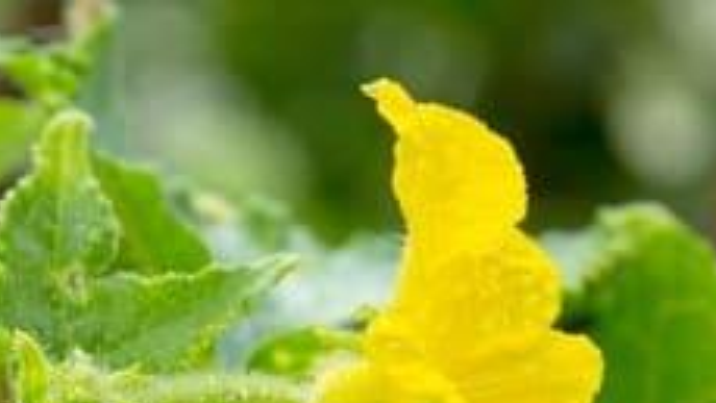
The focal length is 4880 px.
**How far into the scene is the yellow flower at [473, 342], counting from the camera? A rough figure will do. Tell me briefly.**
The yellow flower at [473, 342] sits about 48cm away.

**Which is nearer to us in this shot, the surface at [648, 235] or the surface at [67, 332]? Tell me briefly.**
The surface at [67, 332], it seems.

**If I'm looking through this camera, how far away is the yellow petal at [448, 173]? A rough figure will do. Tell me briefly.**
Roughly 47cm.

